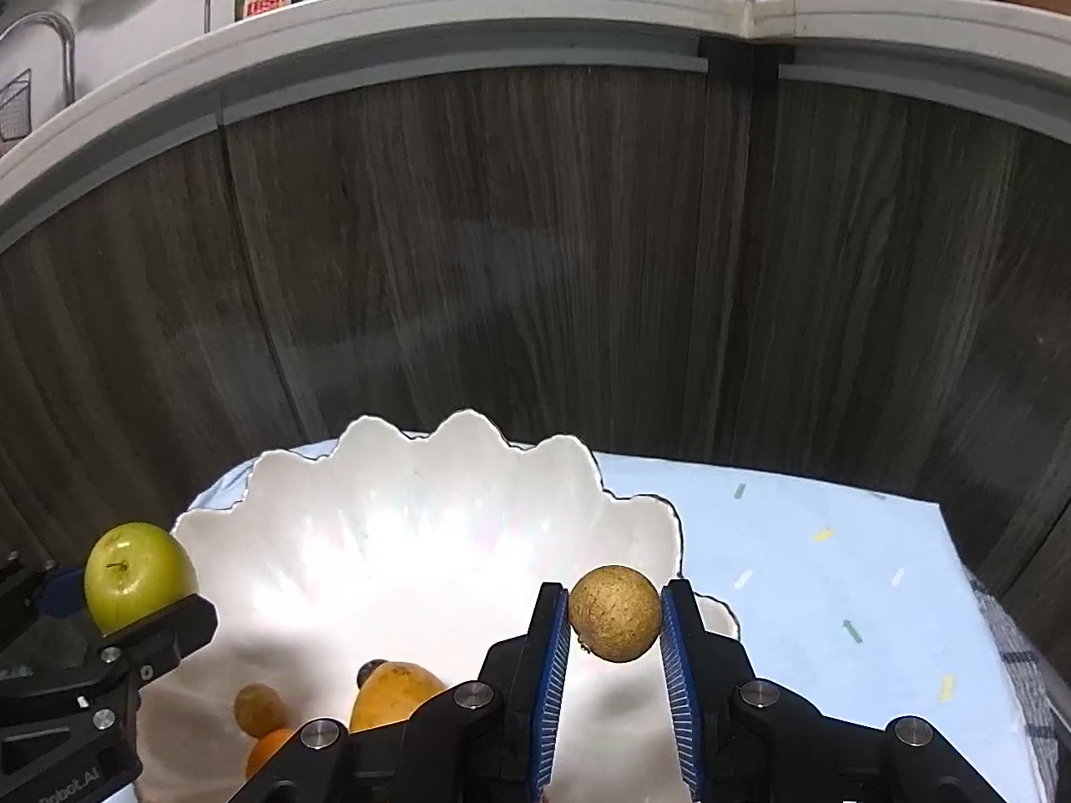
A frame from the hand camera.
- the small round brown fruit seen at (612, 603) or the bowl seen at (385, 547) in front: small round brown fruit
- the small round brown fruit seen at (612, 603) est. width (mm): 20
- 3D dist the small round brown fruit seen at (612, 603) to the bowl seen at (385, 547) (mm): 203
